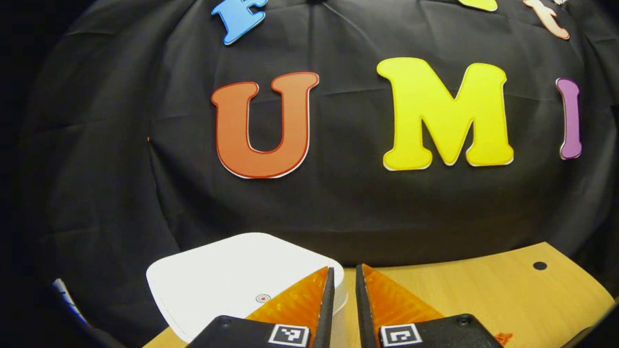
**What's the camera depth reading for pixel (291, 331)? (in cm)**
6.3 cm

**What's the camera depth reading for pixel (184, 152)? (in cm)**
55.9 cm

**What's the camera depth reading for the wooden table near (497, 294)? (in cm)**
28.9 cm

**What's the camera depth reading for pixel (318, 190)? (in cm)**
50.0 cm

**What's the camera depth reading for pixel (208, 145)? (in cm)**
55.7 cm

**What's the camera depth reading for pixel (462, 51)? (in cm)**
36.5 cm

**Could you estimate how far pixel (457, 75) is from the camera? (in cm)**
37.7 cm

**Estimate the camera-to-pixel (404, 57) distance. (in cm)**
41.0 cm

